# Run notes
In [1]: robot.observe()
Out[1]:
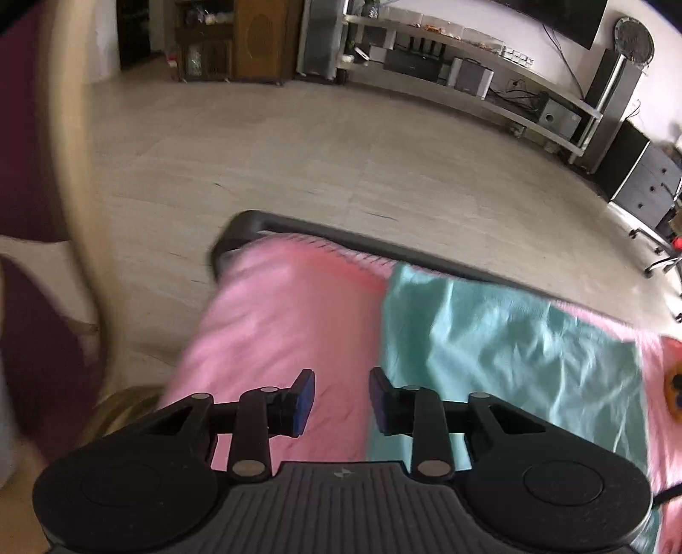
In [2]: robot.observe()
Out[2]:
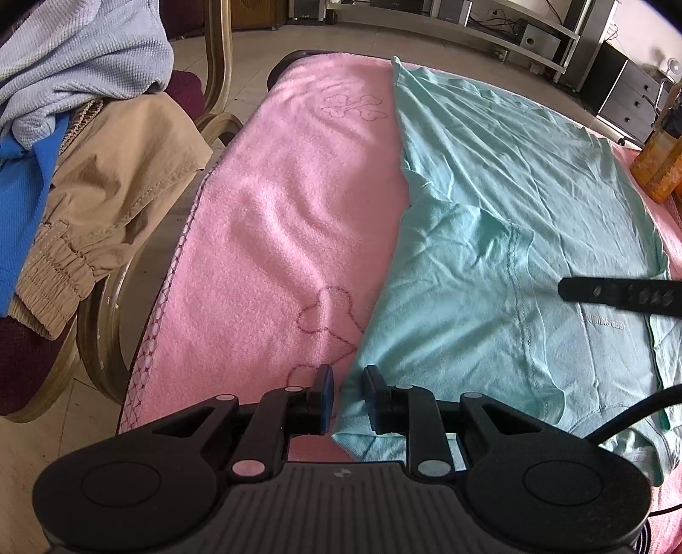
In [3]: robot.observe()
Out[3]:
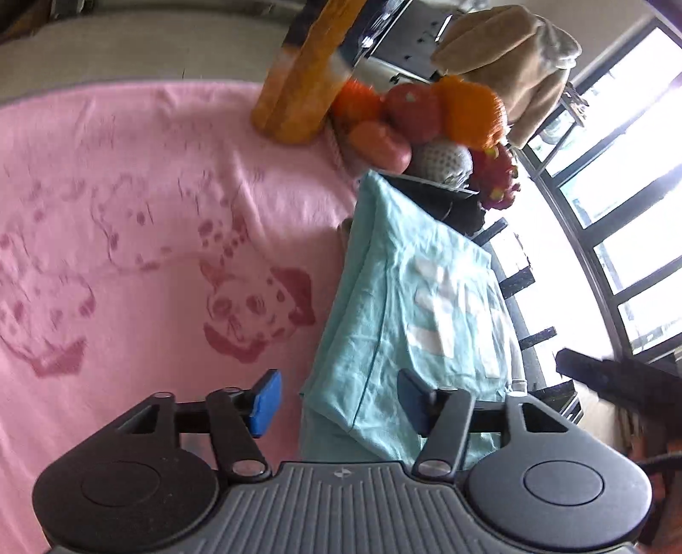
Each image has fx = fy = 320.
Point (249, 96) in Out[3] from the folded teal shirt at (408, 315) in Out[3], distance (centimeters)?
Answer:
Roughly 36.0 centimetres.
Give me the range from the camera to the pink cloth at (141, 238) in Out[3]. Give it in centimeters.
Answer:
Roughly 21.8 centimetres.
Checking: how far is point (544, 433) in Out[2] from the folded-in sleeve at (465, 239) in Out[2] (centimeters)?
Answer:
About 16.5 centimetres apart.
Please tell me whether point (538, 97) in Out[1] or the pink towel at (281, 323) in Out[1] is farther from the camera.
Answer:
Point (538, 97) in Out[1] lies farther out.
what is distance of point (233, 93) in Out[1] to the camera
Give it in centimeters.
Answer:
I'd estimate 142.7 centimetres.
